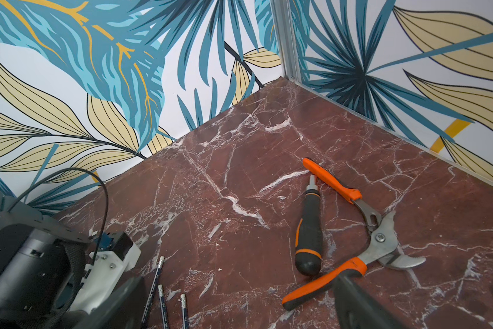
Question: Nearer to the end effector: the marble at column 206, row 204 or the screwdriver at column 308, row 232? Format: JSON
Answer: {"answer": "screwdriver"}

